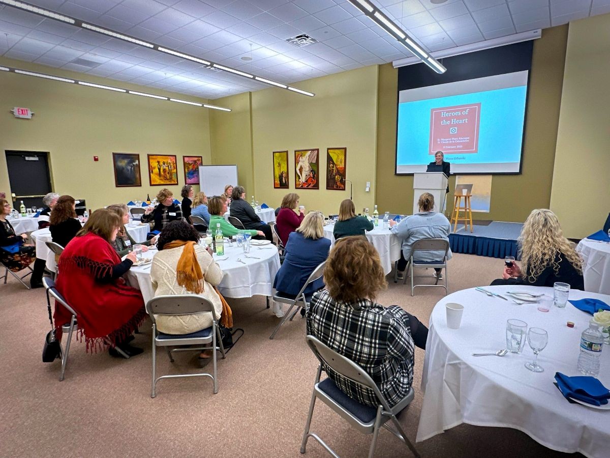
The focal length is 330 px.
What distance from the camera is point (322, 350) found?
149 centimetres

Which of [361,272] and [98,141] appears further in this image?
[98,141]

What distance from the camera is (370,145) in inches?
347

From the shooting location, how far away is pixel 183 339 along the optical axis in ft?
7.84

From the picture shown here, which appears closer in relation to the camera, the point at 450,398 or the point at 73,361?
the point at 450,398

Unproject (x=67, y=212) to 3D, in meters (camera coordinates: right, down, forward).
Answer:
(-2.82, -0.19, 3.90)

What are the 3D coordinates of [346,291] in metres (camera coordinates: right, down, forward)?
(0.20, 0.29, 1.54)

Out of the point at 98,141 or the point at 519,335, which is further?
the point at 98,141

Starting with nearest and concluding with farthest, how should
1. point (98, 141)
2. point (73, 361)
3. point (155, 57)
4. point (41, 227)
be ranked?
1. point (73, 361)
2. point (41, 227)
3. point (155, 57)
4. point (98, 141)

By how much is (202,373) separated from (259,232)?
2498mm

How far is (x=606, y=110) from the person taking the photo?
6.03 meters

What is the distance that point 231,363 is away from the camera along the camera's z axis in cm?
288

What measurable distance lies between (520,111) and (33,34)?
9934 millimetres

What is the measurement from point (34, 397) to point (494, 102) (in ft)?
28.6

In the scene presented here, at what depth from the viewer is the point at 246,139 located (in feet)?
37.4

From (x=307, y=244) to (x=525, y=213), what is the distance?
20.5 ft

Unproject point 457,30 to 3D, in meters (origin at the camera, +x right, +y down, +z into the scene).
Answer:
(2.98, -3.88, 6.43)

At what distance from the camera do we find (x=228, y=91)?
1101 cm

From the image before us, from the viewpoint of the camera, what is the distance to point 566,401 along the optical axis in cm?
120

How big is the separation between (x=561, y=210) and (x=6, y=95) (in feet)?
41.5

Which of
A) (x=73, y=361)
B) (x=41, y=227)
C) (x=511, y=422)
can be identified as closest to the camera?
(x=511, y=422)

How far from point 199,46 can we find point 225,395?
7.20 meters

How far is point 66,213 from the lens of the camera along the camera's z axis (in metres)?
3.89
